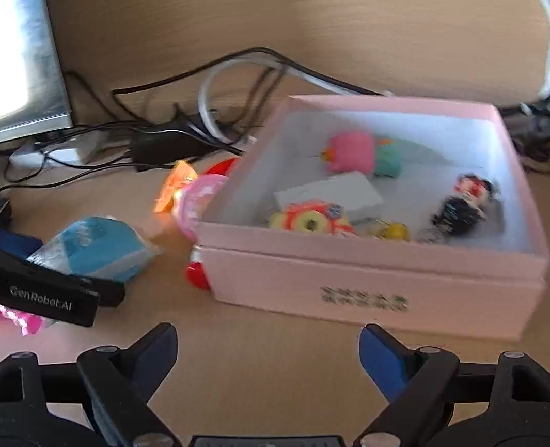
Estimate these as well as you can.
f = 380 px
The point at (389, 108) is how far from the camera?
Answer:
Maybe 13 inches.
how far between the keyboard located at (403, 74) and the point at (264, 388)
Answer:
No keyboard in view, so I can't say.
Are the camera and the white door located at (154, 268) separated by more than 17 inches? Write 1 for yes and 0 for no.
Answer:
I can't find the white door in this picture.
